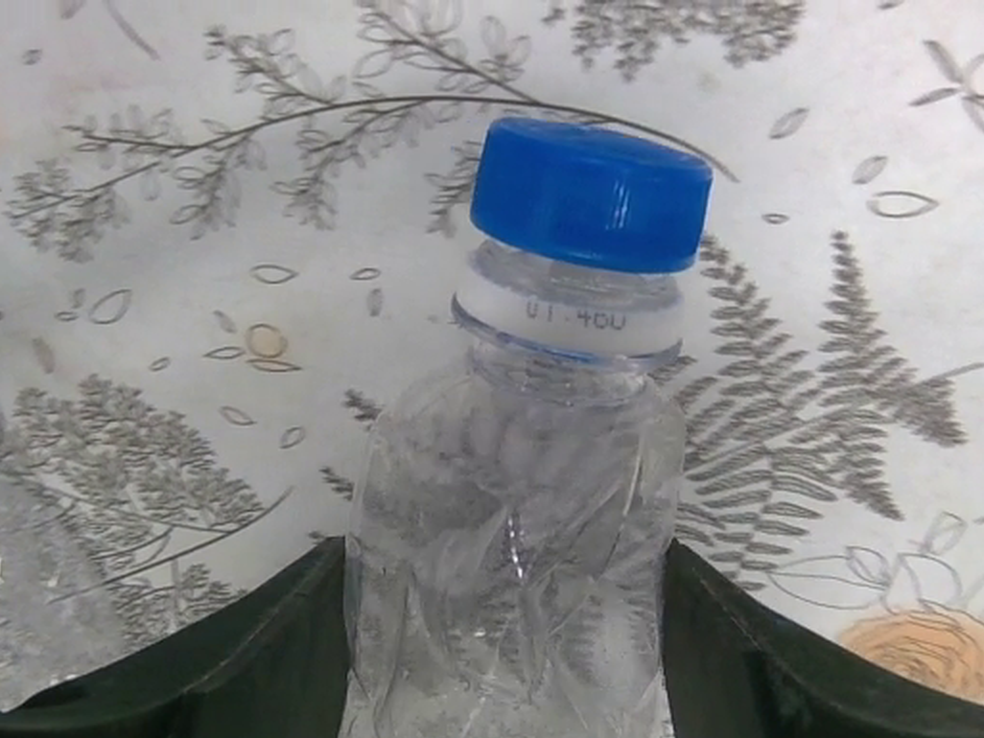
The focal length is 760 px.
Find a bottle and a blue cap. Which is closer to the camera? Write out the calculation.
Bottle: pixel (18, 622), depth ≈ 18.5 cm
Blue cap: pixel (572, 192), depth ≈ 8.5 cm
Compare the depths: 8.5 < 18.5
Closer to the camera: blue cap
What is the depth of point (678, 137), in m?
0.12
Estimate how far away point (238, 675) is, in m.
0.08
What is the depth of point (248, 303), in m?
0.14
